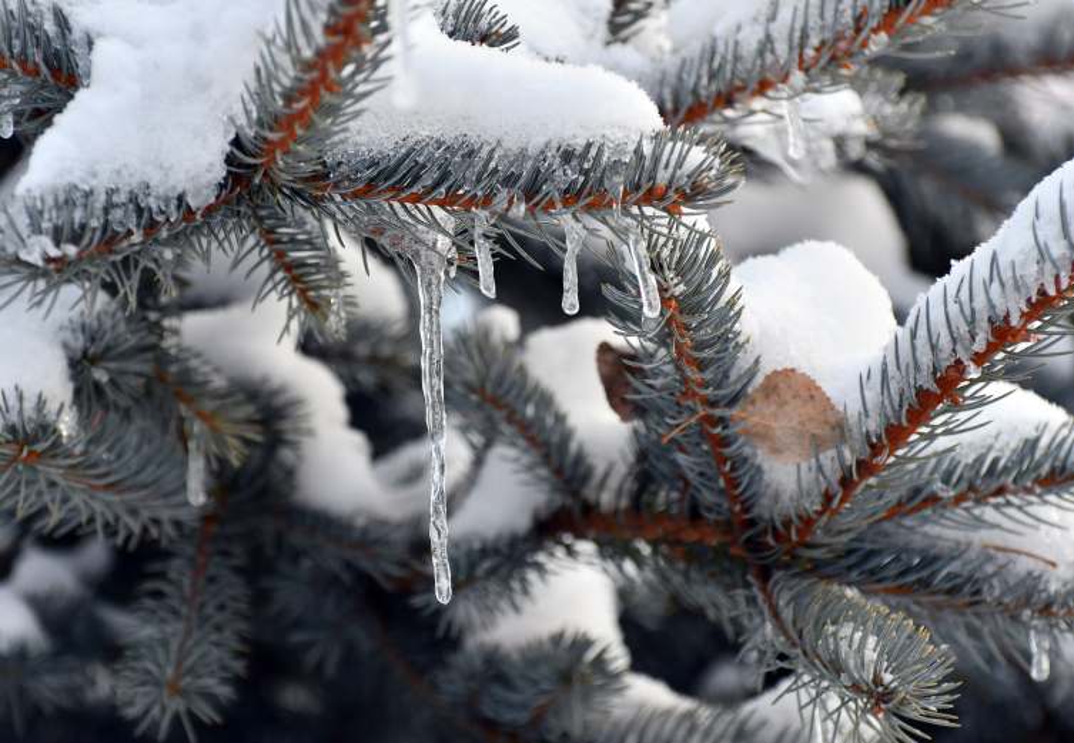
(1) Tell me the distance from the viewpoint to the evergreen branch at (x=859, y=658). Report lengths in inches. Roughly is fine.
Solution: The camera is 14 inches from the evergreen branch at (x=859, y=658).
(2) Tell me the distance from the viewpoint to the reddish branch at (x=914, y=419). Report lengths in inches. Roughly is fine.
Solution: The camera is 15 inches from the reddish branch at (x=914, y=419).
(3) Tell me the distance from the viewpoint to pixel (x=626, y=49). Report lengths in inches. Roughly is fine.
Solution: The camera is 20 inches from pixel (x=626, y=49).
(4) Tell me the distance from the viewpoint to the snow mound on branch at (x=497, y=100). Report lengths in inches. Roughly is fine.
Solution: The camera is 14 inches from the snow mound on branch at (x=497, y=100).
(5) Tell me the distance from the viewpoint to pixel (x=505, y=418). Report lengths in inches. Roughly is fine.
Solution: The camera is 21 inches from pixel (x=505, y=418).
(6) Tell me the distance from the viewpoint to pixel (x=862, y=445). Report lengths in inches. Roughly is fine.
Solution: The camera is 16 inches from pixel (x=862, y=445).
